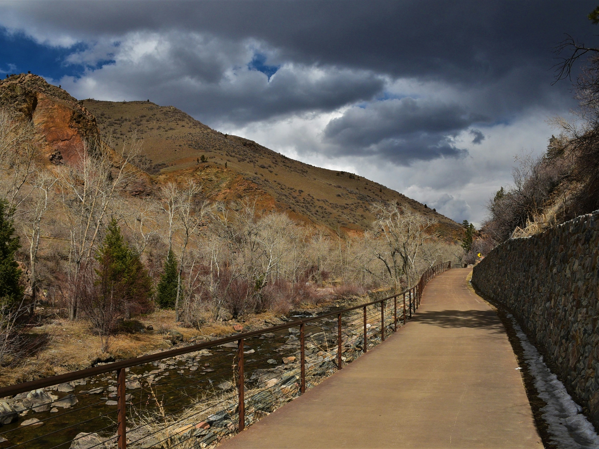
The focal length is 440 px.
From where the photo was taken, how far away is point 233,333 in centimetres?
2607

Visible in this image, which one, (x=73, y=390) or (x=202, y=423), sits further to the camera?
(x=73, y=390)

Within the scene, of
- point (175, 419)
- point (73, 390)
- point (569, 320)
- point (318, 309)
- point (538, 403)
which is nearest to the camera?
point (538, 403)

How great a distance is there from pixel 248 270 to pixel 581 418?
88.9 feet

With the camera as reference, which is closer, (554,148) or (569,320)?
(569,320)

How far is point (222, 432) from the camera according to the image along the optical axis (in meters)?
7.22

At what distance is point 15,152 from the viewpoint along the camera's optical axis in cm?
3539

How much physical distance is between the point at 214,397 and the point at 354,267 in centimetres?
4434

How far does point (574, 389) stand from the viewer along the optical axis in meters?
6.68

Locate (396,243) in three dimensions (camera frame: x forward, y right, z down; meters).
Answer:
(32.64, 7.16, 1.39)

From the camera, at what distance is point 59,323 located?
23089 mm

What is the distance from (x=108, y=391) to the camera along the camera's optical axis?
15.0 meters

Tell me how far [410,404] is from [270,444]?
248cm

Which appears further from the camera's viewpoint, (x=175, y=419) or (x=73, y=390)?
(x=73, y=390)

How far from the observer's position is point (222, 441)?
5.40 meters

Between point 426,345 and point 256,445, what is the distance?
8.10m

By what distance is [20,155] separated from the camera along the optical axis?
40.9 m

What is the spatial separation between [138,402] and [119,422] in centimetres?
1018

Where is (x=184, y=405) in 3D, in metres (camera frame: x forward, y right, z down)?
(12.21, -3.18, 5.00)

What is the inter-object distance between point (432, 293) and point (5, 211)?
28250 millimetres

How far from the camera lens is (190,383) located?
1536cm

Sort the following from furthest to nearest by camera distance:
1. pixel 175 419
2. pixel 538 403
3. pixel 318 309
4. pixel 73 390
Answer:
pixel 318 309, pixel 73 390, pixel 175 419, pixel 538 403

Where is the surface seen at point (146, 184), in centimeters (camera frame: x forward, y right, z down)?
(6169, -2140, -561)
